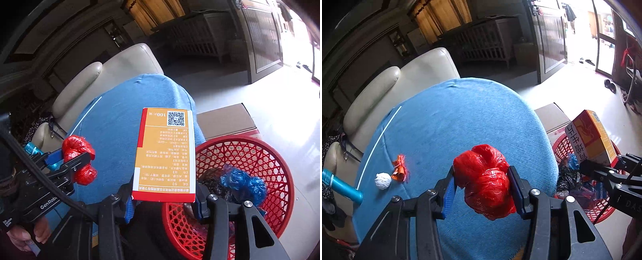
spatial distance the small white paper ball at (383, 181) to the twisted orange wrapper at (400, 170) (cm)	7.7
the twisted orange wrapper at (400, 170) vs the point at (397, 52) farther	point at (397, 52)
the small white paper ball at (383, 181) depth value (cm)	24.3
